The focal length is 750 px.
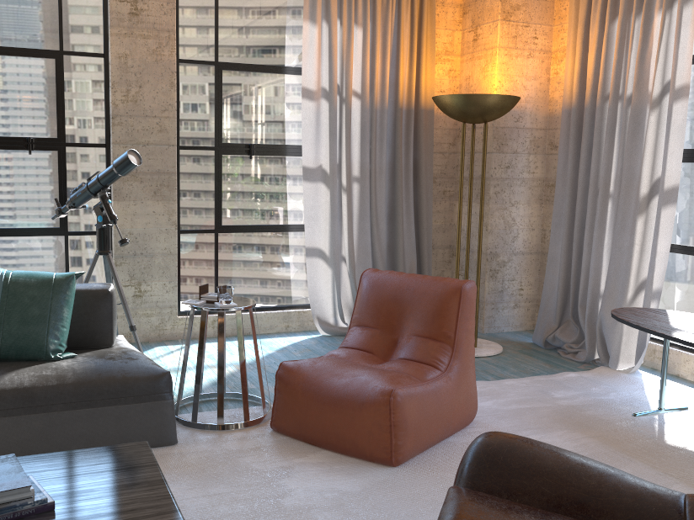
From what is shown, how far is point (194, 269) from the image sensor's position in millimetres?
5648

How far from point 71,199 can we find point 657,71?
3.79 meters

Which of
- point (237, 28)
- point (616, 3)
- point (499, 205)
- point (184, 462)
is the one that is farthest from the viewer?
point (499, 205)

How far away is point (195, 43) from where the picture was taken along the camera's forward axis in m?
5.44

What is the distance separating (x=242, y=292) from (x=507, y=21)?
2927mm

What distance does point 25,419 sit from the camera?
320 centimetres

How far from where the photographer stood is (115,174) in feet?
14.9

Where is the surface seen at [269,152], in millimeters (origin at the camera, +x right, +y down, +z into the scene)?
(-597, -831, 5769)

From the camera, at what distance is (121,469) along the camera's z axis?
2.44m

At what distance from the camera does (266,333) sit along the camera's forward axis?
19.2 feet

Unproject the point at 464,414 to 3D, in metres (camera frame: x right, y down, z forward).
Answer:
(0.59, 0.77, 3.76)

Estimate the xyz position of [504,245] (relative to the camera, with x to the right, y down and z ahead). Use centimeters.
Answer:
(127, -12, 606)

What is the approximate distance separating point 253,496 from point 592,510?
1421 mm

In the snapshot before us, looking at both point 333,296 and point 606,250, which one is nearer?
point 606,250

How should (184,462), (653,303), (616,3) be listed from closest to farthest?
(184,462) → (653,303) → (616,3)

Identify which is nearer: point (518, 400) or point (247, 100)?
point (518, 400)

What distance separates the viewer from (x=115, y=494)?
2.26 meters

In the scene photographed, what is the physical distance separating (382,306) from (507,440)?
71.9 inches

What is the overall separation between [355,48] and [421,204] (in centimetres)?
132

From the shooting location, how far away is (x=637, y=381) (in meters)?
4.76

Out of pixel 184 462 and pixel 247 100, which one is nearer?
pixel 184 462

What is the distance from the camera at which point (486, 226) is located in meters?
6.00

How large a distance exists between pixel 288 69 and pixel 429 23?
1206 millimetres
